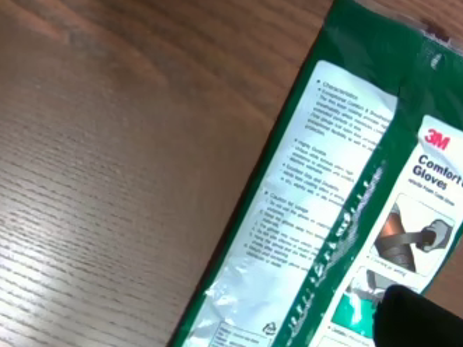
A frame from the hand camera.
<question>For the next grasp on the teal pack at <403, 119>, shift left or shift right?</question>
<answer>That's right.</answer>
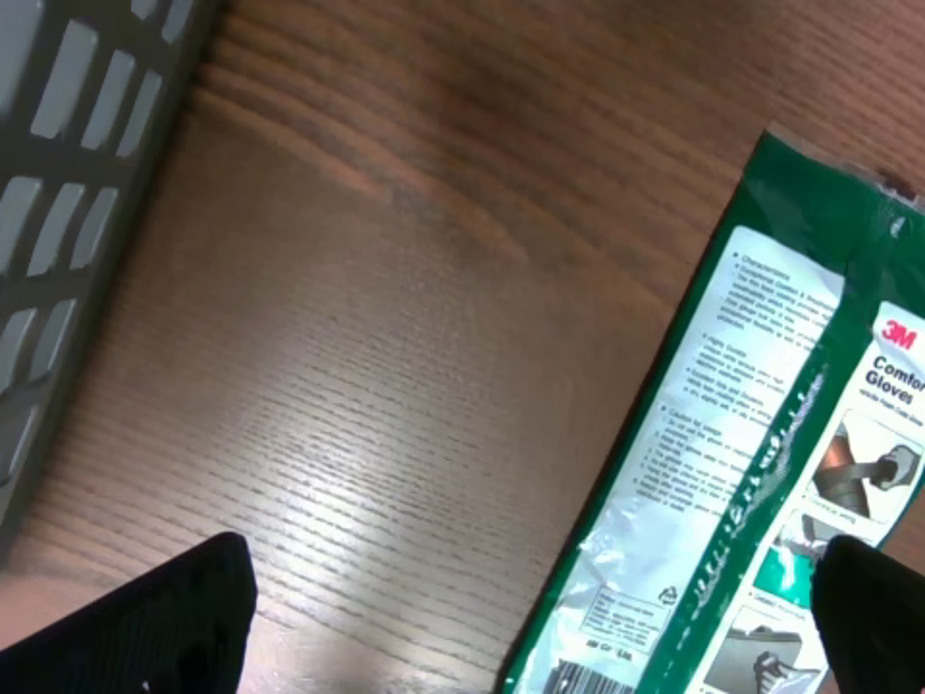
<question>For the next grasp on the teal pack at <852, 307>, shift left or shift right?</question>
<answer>That's right.</answer>
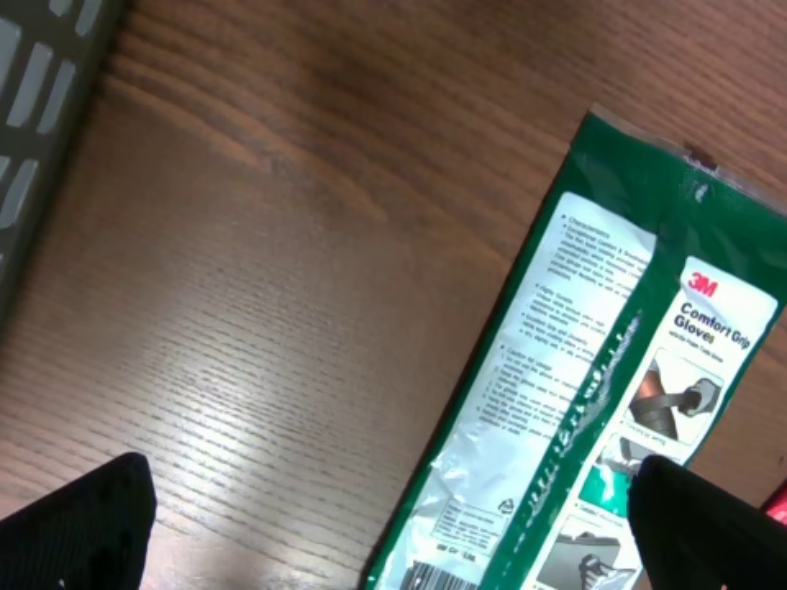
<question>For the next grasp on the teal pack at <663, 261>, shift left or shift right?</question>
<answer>That's right.</answer>
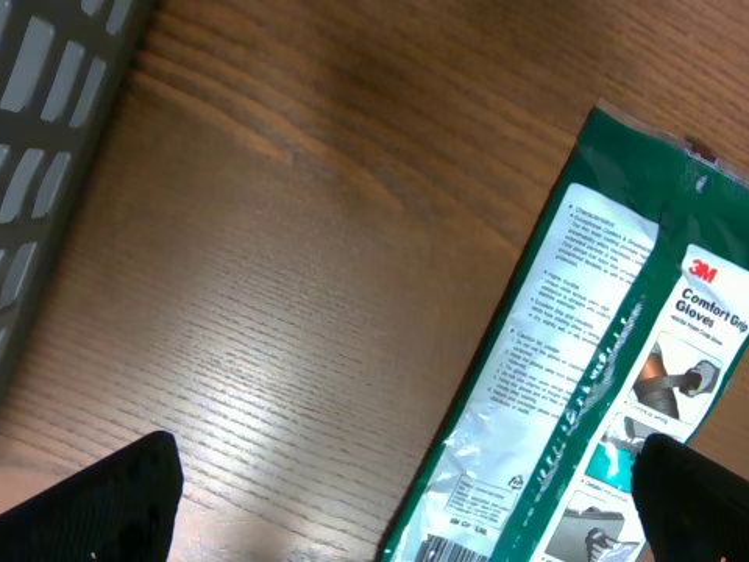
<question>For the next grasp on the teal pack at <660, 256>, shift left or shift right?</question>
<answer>That's right.</answer>
